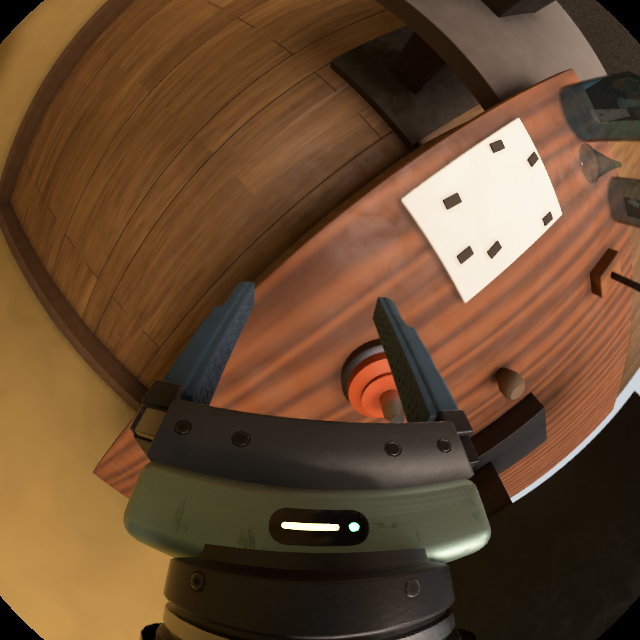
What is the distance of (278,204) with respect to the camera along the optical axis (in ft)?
2.901

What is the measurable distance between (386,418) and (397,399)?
0.079ft

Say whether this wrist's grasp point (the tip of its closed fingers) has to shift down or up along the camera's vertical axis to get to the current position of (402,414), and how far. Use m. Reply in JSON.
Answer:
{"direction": "down", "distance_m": 0.113}

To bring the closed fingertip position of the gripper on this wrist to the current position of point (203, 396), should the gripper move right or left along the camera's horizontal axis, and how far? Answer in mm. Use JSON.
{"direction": "left", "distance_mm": 40}

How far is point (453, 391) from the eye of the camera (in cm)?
34.6

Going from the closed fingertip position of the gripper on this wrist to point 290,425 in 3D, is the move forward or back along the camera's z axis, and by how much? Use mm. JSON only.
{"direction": "back", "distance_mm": 108}

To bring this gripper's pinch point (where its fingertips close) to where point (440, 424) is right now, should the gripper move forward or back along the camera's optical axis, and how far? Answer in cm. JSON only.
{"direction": "back", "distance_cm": 10.4}

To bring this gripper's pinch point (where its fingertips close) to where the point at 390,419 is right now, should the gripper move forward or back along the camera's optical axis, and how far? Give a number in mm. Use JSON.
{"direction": "forward", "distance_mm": 81}

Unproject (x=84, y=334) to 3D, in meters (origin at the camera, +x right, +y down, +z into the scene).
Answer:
(-1.375, 0.085, 1.036)

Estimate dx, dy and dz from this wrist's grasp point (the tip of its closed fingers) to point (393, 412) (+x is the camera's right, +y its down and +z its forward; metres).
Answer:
(0.081, 0.111, 0.082)

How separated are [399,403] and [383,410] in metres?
0.019

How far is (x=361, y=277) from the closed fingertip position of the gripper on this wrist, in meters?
0.120

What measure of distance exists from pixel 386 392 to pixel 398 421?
0.038 m

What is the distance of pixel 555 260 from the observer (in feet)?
0.844

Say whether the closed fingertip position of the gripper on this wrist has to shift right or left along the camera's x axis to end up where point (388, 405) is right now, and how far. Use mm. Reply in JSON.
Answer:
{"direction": "right", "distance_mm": 77}

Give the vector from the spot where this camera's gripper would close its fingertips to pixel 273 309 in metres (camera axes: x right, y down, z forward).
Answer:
(-0.050, 0.001, 0.119)

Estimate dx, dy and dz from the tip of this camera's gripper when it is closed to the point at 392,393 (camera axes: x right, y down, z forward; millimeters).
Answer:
(85, 96, 103)

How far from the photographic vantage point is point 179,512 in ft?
0.111

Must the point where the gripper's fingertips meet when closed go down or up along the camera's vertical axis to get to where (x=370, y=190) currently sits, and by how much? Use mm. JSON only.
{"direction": "up", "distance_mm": 120}

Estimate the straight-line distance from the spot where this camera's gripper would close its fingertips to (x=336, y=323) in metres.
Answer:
0.130
